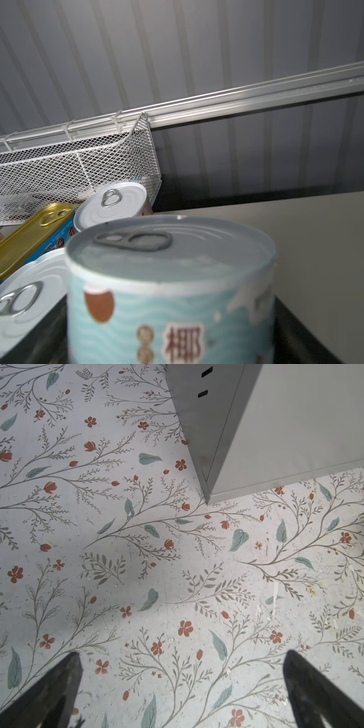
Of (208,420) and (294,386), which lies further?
(208,420)

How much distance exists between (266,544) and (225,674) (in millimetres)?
152

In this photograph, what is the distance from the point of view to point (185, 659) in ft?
0.722

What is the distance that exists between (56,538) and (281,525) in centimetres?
28.5

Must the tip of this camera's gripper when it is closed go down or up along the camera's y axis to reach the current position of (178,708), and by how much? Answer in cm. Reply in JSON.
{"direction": "down", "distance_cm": 10.3}

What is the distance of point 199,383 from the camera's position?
0.210 meters

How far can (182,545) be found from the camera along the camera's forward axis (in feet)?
0.835

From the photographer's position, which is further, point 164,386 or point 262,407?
point 164,386

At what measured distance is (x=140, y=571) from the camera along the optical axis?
0.791 ft

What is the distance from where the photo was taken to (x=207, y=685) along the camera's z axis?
8.48 inches

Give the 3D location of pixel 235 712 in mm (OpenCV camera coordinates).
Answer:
(55, 161, 211)

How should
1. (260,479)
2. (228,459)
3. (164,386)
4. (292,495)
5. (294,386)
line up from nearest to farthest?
1. (294,386)
2. (228,459)
3. (260,479)
4. (292,495)
5. (164,386)

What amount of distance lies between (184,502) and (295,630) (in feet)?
0.645

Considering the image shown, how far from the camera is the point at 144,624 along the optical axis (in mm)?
226

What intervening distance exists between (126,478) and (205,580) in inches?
6.33

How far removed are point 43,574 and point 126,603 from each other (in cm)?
9.8

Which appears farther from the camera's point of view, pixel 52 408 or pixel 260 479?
pixel 52 408

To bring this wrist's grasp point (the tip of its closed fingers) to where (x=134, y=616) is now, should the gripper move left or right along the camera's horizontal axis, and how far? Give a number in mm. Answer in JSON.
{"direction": "left", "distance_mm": 52}

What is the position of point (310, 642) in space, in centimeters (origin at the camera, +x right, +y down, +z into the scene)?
(14.8, 10.4, 23.6)

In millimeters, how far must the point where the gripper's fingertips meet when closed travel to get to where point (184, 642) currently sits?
139

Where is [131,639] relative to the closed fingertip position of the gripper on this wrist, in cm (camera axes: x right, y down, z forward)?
(-5.3, 4.4, 12.7)

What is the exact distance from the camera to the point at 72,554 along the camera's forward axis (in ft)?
0.786

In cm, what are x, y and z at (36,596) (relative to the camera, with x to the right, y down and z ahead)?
(-15.9, 5.2, 22.4)

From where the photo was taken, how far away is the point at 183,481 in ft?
0.918

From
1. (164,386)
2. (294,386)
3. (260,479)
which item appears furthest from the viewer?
(164,386)

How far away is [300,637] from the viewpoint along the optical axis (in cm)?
23.7

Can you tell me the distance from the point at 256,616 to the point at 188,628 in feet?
0.263
